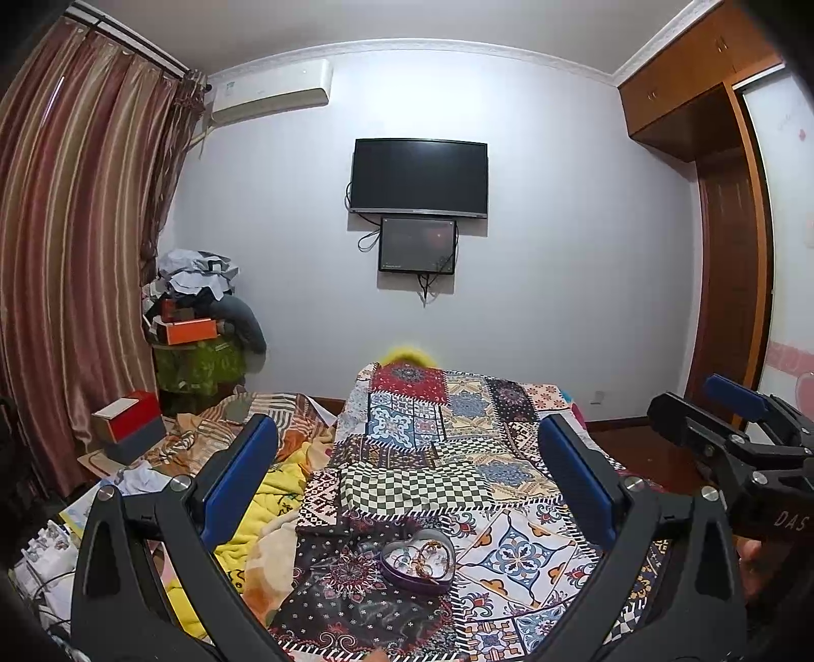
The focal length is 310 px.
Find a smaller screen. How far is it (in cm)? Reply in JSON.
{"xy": [417, 246], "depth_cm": 157.4}
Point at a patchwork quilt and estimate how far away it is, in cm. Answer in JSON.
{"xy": [457, 437], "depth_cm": 79.7}
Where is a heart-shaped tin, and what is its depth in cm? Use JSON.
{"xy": [417, 573], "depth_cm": 30.3}
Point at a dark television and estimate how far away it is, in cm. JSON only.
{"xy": [419, 178], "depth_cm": 151.9}
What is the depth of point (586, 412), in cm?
179.2
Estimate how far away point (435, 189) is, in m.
1.527
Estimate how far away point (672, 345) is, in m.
1.673
